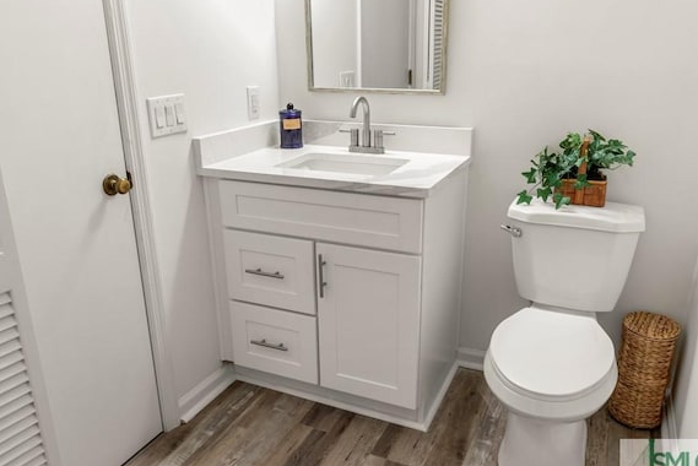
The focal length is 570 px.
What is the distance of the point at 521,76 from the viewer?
1.98m

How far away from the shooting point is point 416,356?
187 centimetres

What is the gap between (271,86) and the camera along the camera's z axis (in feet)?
7.63

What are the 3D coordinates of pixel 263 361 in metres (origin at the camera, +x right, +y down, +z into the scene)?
(-0.32, 0.48, 2.16)

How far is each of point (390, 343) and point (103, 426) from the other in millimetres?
922

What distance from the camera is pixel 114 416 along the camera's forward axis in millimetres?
1767

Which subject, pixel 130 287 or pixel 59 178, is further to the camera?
pixel 130 287

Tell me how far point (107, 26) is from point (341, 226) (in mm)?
880

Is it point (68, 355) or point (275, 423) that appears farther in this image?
point (275, 423)

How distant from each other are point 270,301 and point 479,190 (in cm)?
88

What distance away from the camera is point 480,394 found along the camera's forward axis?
2.19 meters

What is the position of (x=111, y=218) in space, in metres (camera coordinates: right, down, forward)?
(-0.69, -0.04, 1.66)

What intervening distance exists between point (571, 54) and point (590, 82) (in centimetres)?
11

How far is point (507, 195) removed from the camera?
2102 mm

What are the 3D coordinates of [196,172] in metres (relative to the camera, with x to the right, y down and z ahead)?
(-0.53, -0.21, 1.98)

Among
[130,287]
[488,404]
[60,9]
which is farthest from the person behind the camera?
[488,404]

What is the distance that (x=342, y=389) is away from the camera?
2.04 metres

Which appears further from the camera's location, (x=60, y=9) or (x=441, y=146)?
(x=441, y=146)

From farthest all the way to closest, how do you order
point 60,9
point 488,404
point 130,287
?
point 488,404 → point 130,287 → point 60,9

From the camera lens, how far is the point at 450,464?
1.83 m

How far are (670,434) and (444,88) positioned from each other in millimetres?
1391

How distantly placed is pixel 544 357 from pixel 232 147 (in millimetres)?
1284

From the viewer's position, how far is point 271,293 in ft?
6.68
